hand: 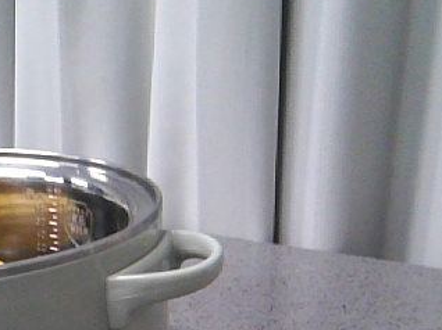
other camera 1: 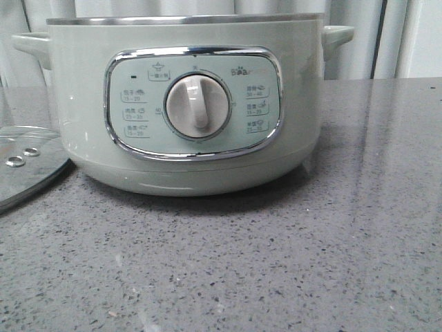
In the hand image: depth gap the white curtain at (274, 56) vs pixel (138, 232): 0.392 m
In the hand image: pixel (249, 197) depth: 0.719 m
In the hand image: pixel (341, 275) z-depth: 0.630 m
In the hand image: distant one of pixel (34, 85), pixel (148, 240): pixel (34, 85)
